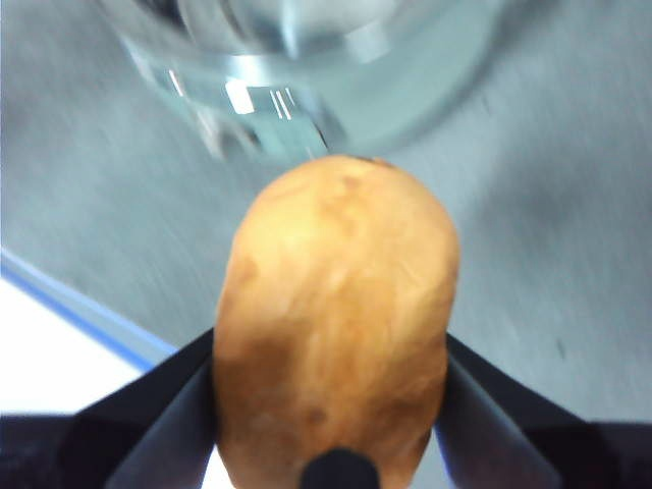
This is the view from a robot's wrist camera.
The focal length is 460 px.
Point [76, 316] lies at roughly 364 millimeters from the camera.
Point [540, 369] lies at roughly 301 millimeters from the camera.
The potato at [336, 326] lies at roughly 84 millimeters from the camera.
